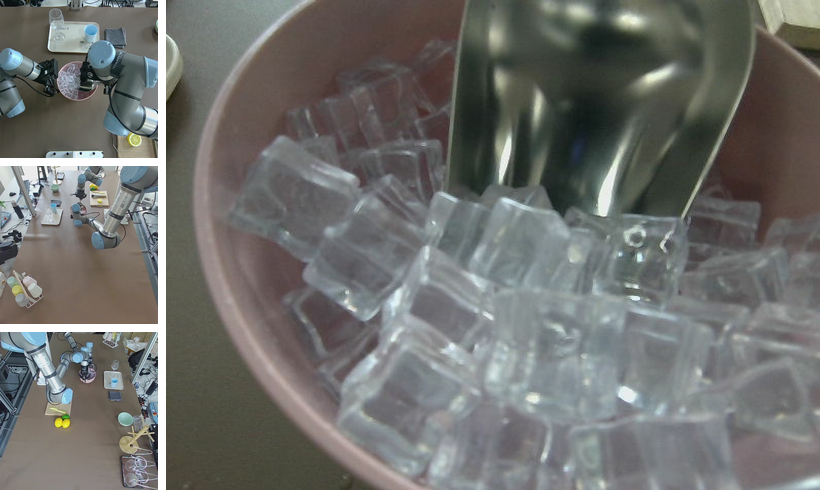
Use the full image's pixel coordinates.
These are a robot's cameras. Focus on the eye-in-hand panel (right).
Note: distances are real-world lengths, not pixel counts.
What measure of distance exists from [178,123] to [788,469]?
309 mm

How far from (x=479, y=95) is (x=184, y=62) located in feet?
0.695

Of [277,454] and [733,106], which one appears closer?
[733,106]

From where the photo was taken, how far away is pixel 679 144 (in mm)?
145

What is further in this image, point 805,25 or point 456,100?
point 805,25

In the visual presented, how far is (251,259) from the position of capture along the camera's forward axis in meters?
0.113

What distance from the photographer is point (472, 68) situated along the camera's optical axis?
17.7 cm

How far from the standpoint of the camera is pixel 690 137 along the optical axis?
14.4 centimetres

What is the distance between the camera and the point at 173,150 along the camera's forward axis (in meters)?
0.254

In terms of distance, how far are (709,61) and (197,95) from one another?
268mm

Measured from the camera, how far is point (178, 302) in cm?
21.4

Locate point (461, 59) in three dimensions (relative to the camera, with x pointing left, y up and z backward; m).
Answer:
(0.012, 0.070, -0.177)

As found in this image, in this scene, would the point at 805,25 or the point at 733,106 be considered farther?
the point at 805,25

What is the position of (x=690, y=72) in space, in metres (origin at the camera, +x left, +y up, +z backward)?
(-0.069, 0.062, -0.167)

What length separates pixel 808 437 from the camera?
9.2 centimetres

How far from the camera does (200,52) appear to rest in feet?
0.940

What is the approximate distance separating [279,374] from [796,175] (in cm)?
18.7
